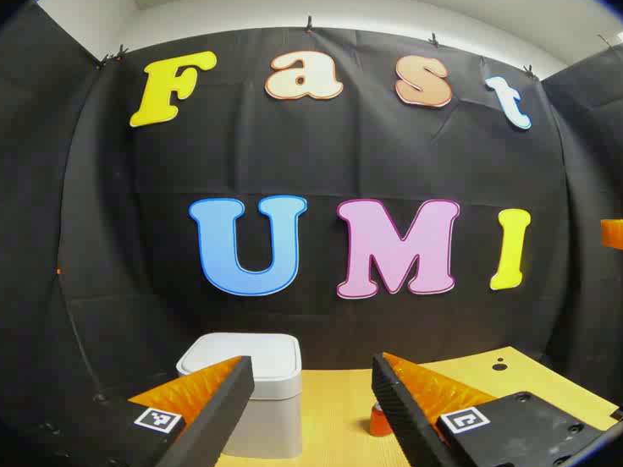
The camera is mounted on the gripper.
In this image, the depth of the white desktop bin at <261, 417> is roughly 0.355 m.
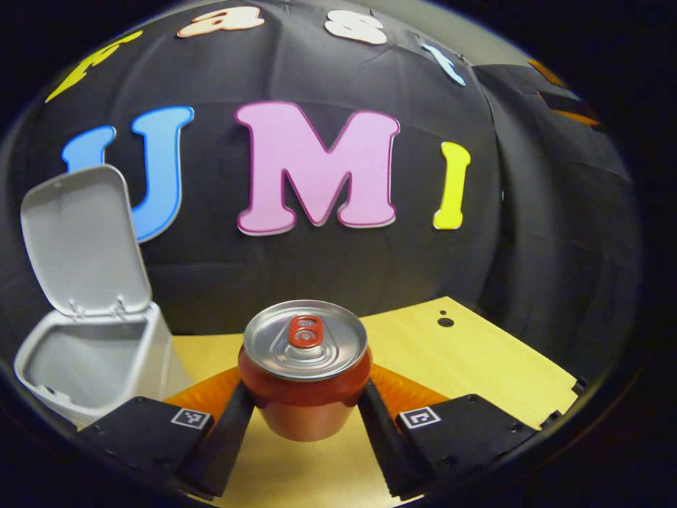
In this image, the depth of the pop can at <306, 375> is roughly 0.080 m.
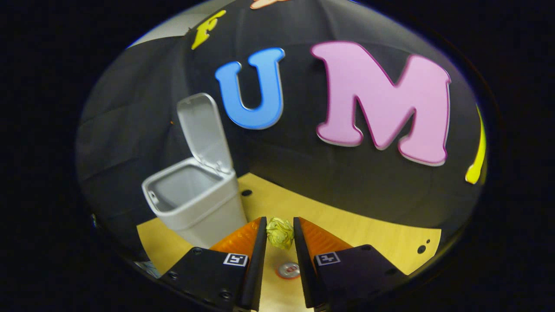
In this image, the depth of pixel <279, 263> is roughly 0.241 m.
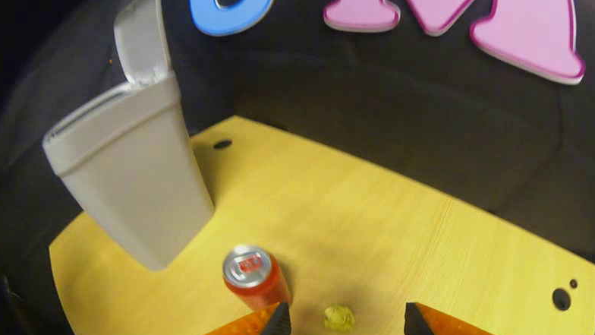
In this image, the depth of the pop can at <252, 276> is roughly 0.205 m.
